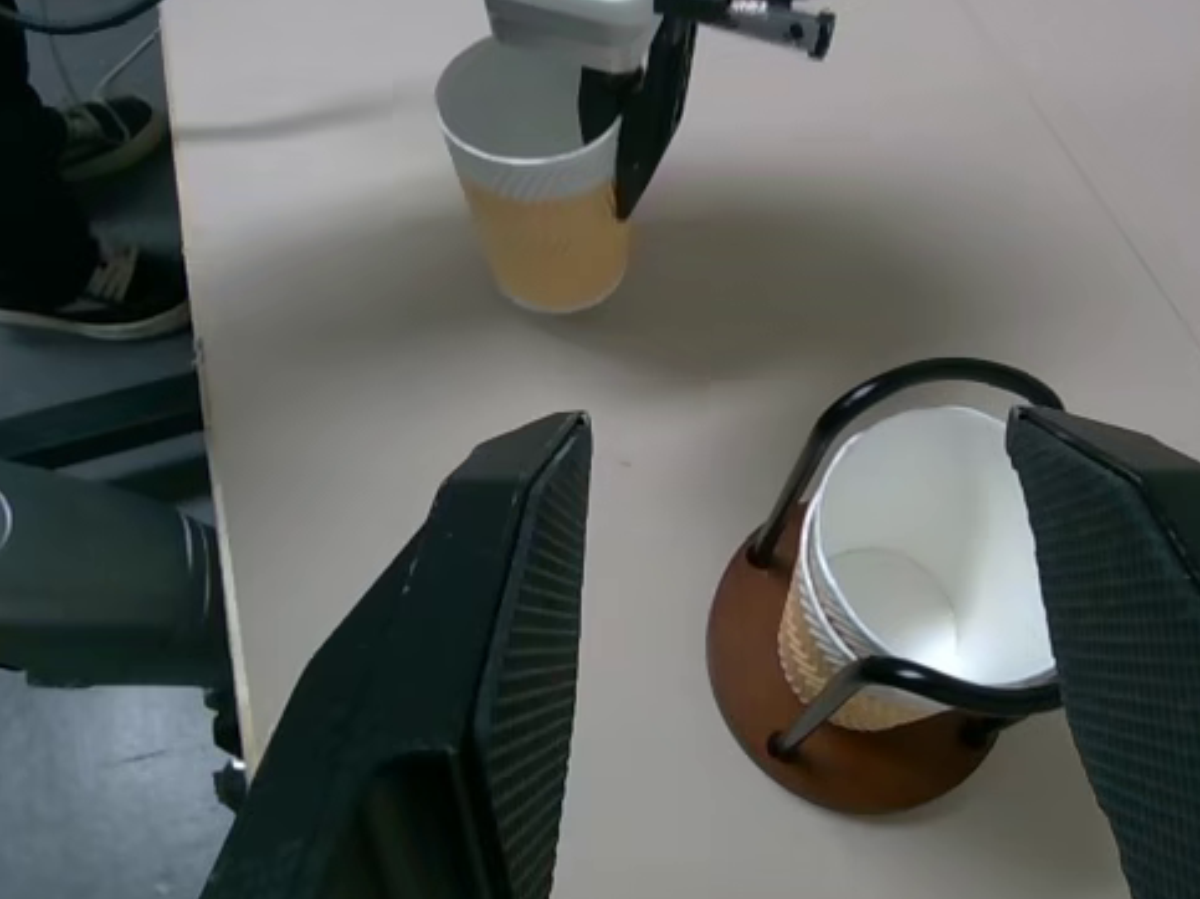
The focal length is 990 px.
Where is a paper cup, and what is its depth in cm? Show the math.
Pixel: (542, 189)
Endpoints: (467, 197), (618, 147)
Apparent size = sqrt((618 - 467)**2 + (197 - 147)**2) = 159 px
True size ~ 5.4 cm
Depth = focal length * true size / apparent size = 990 * 5.4 / 159 = 33.6 cm
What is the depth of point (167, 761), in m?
0.939
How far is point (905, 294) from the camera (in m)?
0.410
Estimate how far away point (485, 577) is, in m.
0.070
